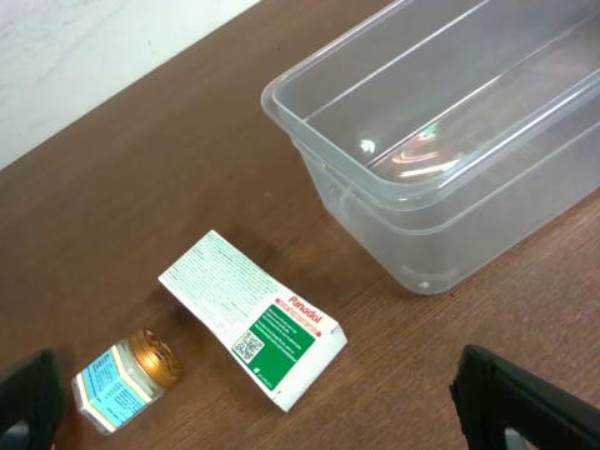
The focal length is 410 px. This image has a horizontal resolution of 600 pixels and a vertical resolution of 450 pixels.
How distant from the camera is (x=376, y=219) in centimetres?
20.9

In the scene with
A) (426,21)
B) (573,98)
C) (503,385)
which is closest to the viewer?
(503,385)

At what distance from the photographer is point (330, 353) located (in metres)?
0.22

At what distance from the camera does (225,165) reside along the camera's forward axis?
1.217ft

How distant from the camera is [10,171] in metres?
0.51

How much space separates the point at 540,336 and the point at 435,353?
0.161 feet

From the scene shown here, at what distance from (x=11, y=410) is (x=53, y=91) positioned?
0.56m

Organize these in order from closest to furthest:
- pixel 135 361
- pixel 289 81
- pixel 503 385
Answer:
pixel 503 385 → pixel 135 361 → pixel 289 81

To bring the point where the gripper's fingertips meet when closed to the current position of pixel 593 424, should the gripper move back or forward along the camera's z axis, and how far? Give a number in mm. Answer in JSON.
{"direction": "back", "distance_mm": 31}

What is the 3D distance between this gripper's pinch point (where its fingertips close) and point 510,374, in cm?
5.2

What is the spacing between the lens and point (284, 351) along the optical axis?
208mm

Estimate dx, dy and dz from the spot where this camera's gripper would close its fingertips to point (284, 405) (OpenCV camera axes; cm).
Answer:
(0.1, 5.8, 11.1)

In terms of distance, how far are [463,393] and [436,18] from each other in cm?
26.5

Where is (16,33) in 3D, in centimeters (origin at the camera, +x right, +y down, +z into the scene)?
(-34.4, -23.4, 46.0)

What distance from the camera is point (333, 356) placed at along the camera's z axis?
0.22 meters

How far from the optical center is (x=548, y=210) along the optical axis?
23.5 cm

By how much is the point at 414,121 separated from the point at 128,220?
0.26m

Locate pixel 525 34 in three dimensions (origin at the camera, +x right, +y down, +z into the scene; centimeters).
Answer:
(17.7, -15.0, 33.4)

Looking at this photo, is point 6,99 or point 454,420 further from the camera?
point 6,99

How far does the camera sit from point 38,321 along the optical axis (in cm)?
31.6

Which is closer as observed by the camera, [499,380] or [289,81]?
[499,380]

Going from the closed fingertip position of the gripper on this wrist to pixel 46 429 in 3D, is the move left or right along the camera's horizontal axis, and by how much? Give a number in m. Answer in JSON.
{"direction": "left", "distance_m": 0.046}

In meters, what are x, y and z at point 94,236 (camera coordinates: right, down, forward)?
(-0.193, 0.011, 0.365)

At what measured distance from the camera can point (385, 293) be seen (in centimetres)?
24.5

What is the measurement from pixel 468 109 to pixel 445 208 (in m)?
0.17

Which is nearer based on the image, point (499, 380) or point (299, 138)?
point (499, 380)

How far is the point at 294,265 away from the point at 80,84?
17.52 inches
